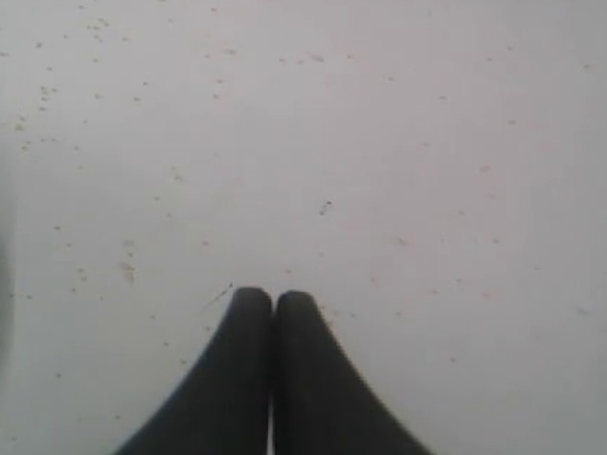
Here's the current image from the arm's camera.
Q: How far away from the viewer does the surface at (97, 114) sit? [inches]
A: That's 13.0in.
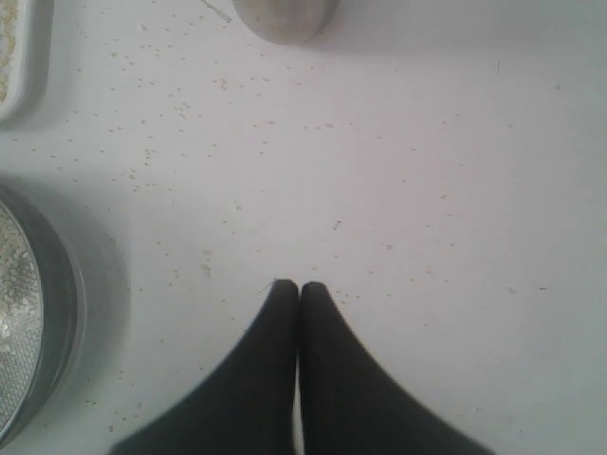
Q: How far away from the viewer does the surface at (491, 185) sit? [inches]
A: That's 12.8in.
